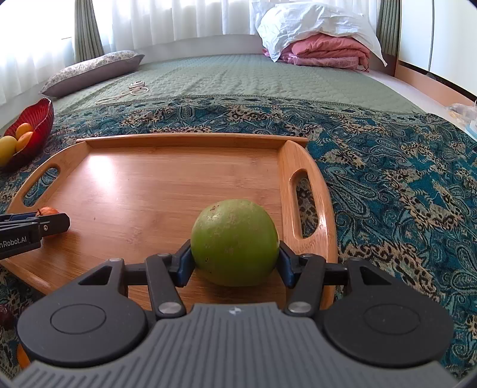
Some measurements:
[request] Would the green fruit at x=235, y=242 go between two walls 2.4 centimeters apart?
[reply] no
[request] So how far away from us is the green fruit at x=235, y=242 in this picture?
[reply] Maybe 10.3 centimeters.
